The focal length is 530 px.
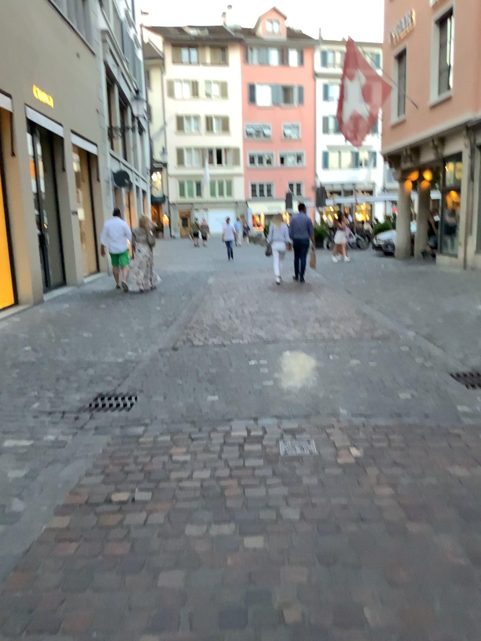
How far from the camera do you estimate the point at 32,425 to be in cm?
374

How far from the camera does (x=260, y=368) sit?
15.8 ft

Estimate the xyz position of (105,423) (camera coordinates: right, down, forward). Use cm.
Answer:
(-95, 77, 375)

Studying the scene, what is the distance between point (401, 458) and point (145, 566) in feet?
5.10

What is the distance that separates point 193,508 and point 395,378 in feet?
8.11

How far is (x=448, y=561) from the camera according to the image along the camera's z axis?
2049 millimetres

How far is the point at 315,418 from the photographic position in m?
3.65

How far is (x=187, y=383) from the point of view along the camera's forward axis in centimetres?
455

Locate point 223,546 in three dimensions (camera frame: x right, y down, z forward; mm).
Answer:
(-68, 957, 2191)

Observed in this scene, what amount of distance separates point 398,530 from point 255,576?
67 centimetres

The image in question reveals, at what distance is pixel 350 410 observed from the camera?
3760 millimetres

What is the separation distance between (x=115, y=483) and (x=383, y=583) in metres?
1.48

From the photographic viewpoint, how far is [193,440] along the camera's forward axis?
334cm

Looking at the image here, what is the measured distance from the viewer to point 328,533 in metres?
2.25

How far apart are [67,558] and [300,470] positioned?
124 centimetres

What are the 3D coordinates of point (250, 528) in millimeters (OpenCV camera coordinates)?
(48, 934, 2314)

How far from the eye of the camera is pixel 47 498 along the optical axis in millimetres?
2711
